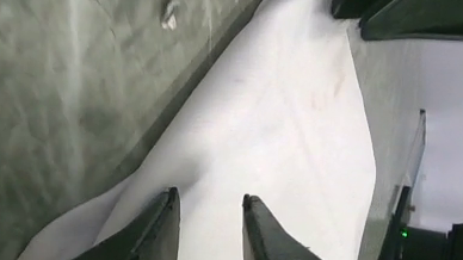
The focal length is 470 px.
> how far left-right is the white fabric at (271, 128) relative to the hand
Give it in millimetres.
right 25
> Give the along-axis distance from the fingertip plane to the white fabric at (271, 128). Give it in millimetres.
67
